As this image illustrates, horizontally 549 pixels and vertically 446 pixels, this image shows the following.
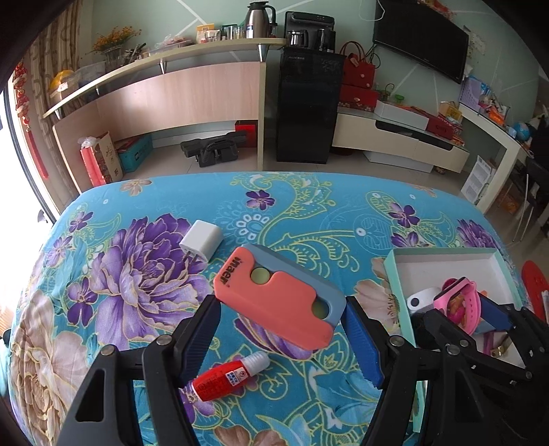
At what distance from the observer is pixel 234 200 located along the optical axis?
31.3 centimetres

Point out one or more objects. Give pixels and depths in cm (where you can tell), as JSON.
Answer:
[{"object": "watch", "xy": [456, 305]}, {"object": "red glue bottle", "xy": [228, 375], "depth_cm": 15.1}, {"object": "white charger plug", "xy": [201, 242], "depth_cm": 23.8}]

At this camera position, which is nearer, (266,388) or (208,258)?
(266,388)

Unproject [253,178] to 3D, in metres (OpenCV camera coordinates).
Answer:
(-0.043, -0.109, 0.349)

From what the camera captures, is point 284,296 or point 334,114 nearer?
point 284,296

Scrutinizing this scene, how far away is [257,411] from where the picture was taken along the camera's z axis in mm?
145

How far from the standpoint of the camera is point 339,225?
29.2cm

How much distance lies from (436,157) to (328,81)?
1.053 metres

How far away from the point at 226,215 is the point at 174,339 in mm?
239

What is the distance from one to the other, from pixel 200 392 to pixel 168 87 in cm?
145.4

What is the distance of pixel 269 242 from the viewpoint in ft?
0.884

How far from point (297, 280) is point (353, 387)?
0.481ft

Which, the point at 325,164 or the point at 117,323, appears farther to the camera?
the point at 325,164

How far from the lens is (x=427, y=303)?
6.84 inches

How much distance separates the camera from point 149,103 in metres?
0.948

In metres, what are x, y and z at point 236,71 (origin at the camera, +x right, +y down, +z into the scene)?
(-0.244, -0.986, 0.902)

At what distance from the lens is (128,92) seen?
846 mm

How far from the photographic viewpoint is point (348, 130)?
1.096m
